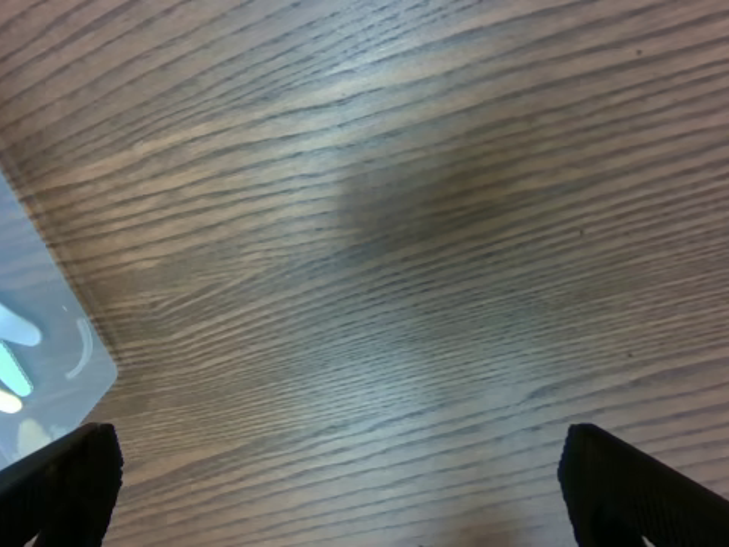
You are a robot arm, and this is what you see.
the spot at pixel [11, 421] range from camera: 27 cm.
depth at the spot at pixel [637, 175]: 20 cm.
Euclidean distance the spot at pixel [637, 175] to the spot at pixel [251, 411]: 21 cm.
foreground pick, the spot at pixel [697, 252] vs the spot at pixel [251, 411]: The spot at pixel [697, 252].
true distance the spot at pixel [207, 417] to the spot at pixel [11, 421]: 12 cm.
camera depth of the spot at pixel [224, 426]: 27 cm.
est. distance the spot at pixel [652, 397] to the spot at pixel [697, 252]: 7 cm.
the spot at pixel [207, 417] depth (from camera): 26 cm.
